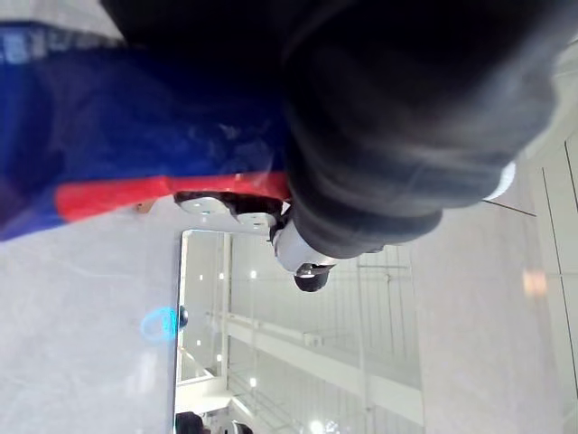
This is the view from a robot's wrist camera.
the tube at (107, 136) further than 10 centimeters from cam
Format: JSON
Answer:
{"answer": false}
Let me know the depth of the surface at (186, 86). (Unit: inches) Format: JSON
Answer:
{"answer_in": 2.7}
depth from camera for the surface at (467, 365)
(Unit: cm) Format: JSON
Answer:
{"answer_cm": 69.0}
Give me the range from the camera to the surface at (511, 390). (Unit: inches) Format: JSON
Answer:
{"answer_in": 29.4}
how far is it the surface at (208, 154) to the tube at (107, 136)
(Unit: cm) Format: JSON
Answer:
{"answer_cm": 2.3}
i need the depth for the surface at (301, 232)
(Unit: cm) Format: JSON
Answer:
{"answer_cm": 9.7}
